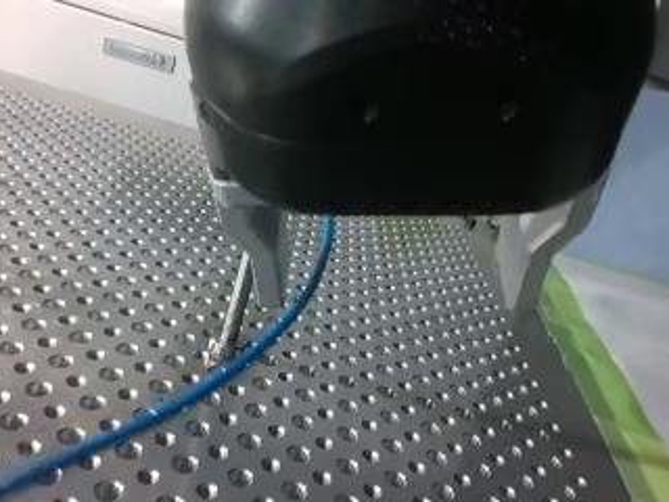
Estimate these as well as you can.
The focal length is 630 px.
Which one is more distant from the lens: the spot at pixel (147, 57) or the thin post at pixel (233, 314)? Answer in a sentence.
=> Checking the spot at pixel (147, 57) against the thin post at pixel (233, 314), the farther from the camera turns out to be the spot at pixel (147, 57).
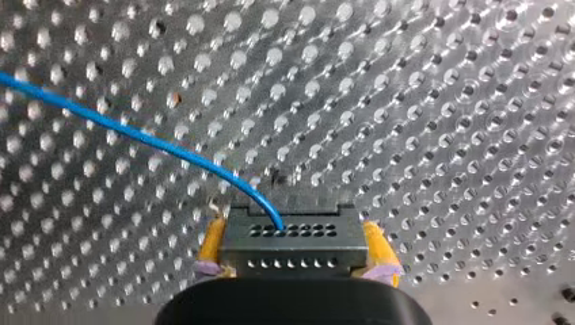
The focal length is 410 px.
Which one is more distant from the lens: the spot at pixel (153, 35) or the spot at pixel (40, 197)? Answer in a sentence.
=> Checking the spot at pixel (153, 35) against the spot at pixel (40, 197), the farther from the camera turns out to be the spot at pixel (40, 197).
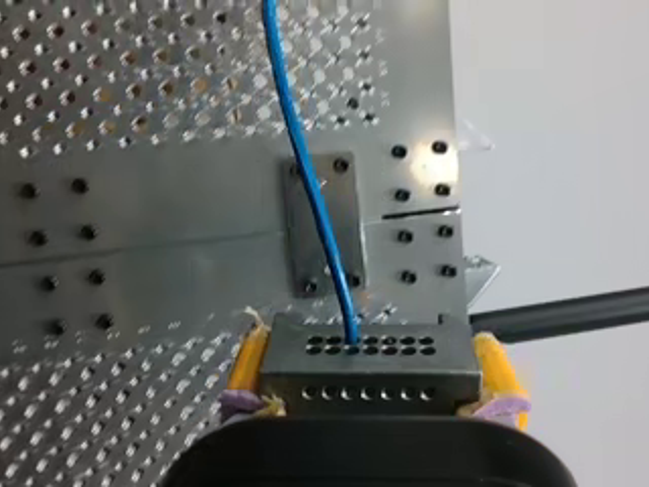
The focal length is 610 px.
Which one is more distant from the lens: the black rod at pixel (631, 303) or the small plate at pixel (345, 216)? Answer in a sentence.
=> Checking the black rod at pixel (631, 303) against the small plate at pixel (345, 216), the farther from the camera turns out to be the black rod.
